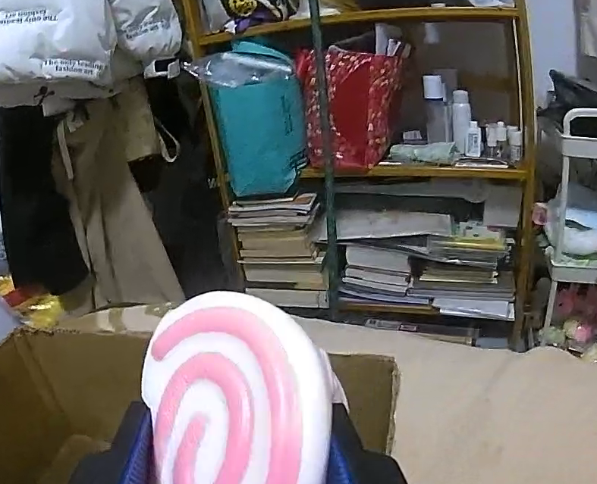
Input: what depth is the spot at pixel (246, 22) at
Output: Depth: 36.3 in.
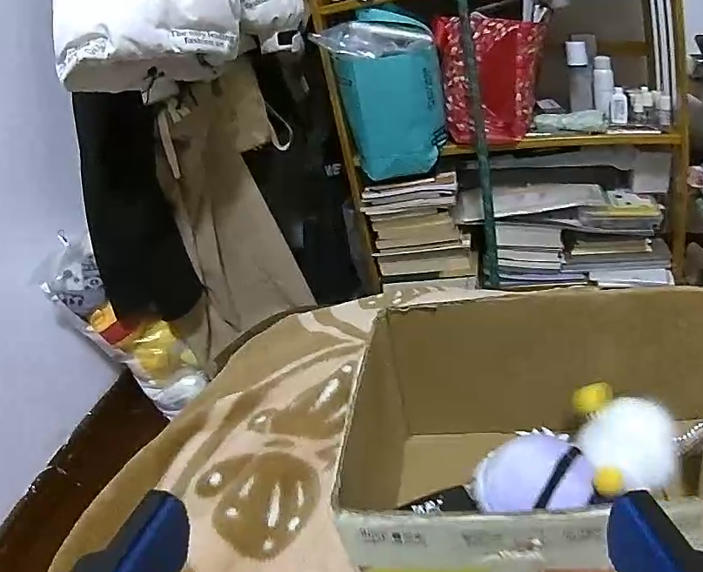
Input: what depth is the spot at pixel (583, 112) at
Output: Depth: 37.8 in.
